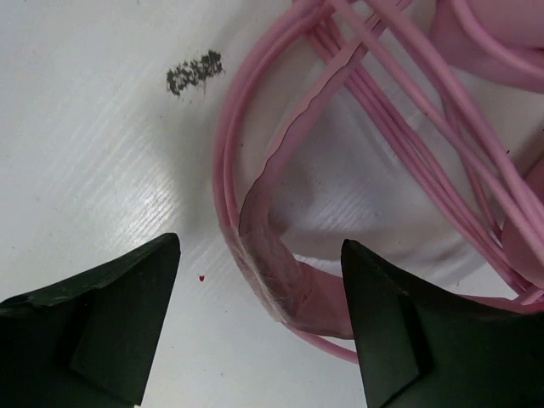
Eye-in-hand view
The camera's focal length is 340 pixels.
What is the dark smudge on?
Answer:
The whitish surface
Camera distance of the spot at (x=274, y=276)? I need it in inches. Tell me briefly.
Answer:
The depth of the spot at (x=274, y=276) is 5.6 inches.
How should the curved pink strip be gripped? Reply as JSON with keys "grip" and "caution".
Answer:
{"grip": "close the fingers gently on either side of the strip", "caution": "lift slowly so the thin strands don't snag"}
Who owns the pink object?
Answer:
The photo doesn't show who owns it, so I can't tell.
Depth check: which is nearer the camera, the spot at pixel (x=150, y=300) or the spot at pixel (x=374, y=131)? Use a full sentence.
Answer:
In the comparison between the spot at pixel (x=150, y=300) and the spot at pixel (x=374, y=131), the closer to the camera is the spot at pixel (x=150, y=300).
